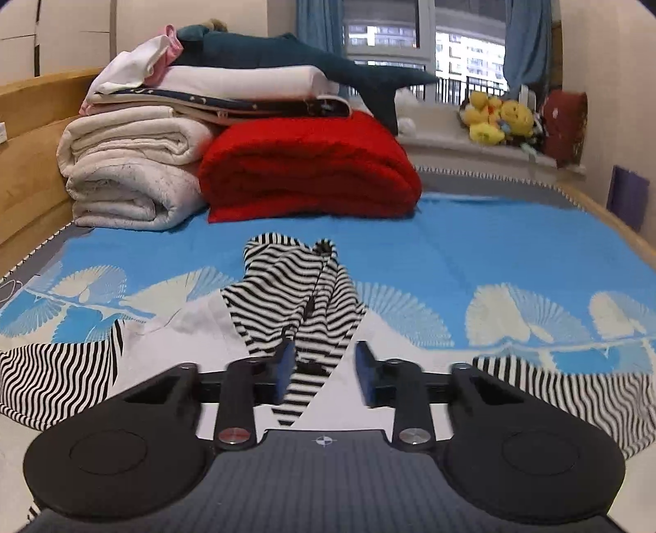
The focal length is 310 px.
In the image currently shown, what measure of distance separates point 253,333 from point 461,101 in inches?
77.23

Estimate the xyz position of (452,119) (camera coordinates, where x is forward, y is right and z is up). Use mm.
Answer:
(1624, 781, 972)

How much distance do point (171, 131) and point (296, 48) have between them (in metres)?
0.426

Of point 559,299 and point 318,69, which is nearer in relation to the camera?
point 559,299

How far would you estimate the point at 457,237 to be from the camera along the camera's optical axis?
2.223ft

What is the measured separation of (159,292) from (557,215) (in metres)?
1.157

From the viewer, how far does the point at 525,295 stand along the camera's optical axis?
48.4 cm

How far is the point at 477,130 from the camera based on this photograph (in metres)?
1.060

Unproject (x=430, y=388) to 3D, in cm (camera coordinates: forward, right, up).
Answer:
(8.2, 3.0, -3.3)

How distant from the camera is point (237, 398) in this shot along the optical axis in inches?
2.84

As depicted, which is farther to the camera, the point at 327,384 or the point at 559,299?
the point at 559,299

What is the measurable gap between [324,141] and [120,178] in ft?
1.884

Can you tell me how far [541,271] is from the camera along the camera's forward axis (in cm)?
55.0

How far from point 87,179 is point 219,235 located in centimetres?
52.0

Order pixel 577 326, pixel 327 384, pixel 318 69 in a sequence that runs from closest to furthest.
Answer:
pixel 327 384 < pixel 577 326 < pixel 318 69

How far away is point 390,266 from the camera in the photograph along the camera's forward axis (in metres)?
0.587

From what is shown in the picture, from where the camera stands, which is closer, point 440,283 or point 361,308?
point 361,308

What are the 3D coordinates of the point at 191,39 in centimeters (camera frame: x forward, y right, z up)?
(67.2, -41.9, 73.1)

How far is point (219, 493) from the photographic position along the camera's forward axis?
0.132 ft

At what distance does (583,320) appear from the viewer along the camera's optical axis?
0.414 m

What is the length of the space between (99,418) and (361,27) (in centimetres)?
218.9

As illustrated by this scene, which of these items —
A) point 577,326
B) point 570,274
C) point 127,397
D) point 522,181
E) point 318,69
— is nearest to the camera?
point 127,397

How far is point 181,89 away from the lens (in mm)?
686
